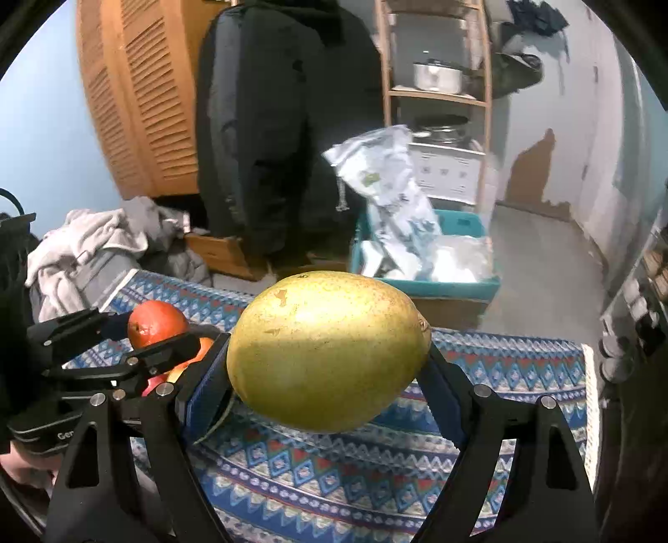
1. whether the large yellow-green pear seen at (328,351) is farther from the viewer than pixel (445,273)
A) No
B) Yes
A
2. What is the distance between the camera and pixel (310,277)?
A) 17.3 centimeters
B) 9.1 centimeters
B
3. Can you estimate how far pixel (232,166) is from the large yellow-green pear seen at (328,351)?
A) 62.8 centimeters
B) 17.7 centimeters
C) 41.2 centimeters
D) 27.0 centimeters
A
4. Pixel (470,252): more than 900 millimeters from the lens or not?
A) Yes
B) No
B
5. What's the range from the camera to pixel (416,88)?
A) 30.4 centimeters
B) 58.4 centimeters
B
